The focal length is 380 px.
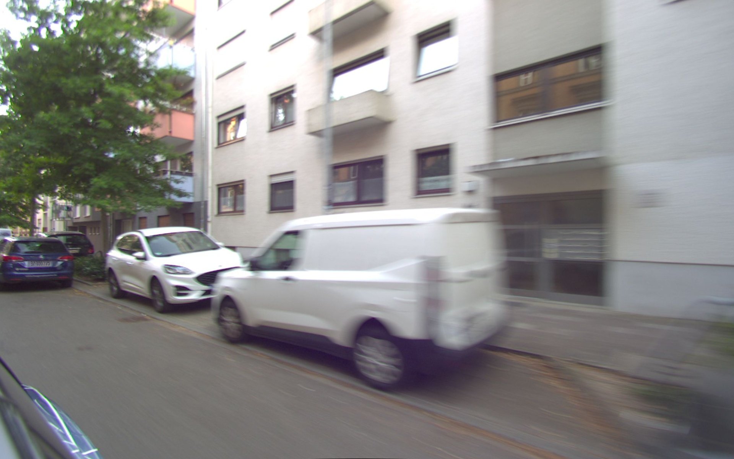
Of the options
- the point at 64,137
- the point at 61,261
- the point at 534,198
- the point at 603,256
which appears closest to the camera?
the point at 603,256

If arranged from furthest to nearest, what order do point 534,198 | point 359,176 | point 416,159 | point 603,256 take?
1. point 359,176
2. point 416,159
3. point 534,198
4. point 603,256

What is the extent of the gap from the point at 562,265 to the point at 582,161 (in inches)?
74.1

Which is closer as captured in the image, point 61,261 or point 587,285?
point 587,285

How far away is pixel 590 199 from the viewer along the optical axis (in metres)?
6.83

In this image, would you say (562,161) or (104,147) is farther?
(104,147)

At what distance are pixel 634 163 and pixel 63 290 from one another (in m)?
13.3

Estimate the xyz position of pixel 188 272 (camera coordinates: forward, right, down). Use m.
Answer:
(7.31, -3.31, 0.81)

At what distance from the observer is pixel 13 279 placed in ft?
33.6

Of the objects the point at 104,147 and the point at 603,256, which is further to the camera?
the point at 104,147

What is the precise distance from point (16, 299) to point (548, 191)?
1172 cm

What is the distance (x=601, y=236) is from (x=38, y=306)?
1091 cm

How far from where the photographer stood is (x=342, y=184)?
11.2 metres

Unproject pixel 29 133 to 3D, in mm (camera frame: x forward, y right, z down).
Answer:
(11496, -9998, -2774)

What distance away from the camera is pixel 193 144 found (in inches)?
663

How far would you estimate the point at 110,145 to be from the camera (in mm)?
11630

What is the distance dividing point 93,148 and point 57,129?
1.28m

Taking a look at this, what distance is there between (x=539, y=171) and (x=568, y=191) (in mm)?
640

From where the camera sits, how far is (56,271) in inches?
417

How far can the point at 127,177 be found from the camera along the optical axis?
12.5 meters

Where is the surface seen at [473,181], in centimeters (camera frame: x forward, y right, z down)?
(819, 240, -98)

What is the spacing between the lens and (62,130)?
1109 cm

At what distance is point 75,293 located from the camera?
9780 mm
